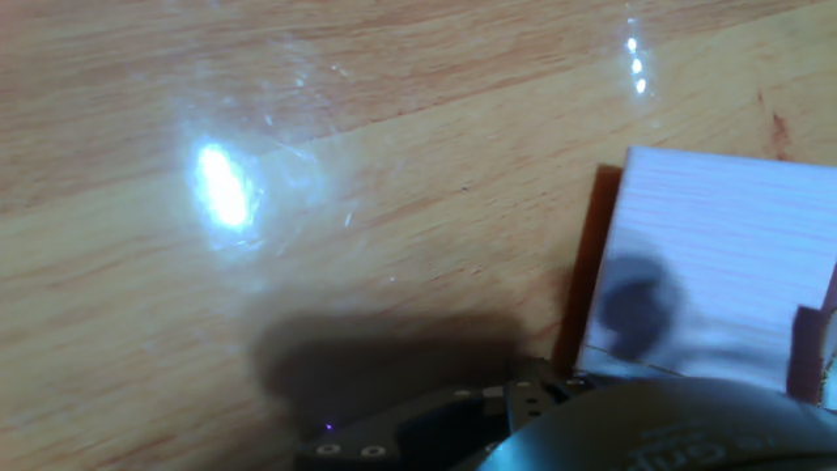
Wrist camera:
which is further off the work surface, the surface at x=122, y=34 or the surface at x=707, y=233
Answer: The surface at x=707, y=233 is higher.
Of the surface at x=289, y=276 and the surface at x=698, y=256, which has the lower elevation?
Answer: It's the surface at x=289, y=276.
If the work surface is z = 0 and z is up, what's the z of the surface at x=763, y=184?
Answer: Its height is 2.3 inches.
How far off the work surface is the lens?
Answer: It's 8.3 inches up.
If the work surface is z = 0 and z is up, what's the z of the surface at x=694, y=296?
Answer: It's 1.9 inches up.
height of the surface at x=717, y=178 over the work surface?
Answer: Its height is 2.0 inches.
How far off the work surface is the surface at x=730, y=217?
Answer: Its height is 2.1 inches.
